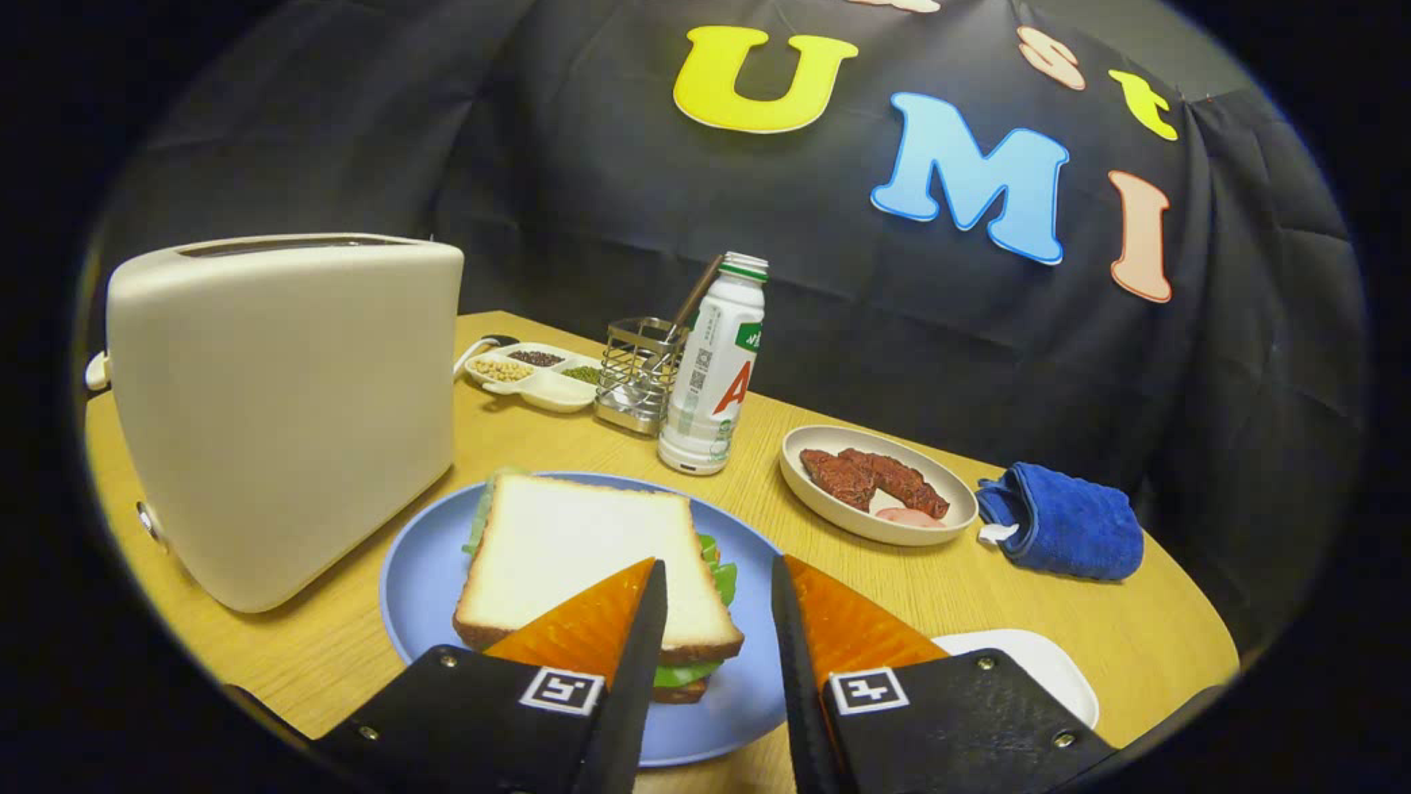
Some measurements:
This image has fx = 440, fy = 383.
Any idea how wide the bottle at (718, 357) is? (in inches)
2.2
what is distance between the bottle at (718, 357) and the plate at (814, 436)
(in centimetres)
19.5
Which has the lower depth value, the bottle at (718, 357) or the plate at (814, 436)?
bottle
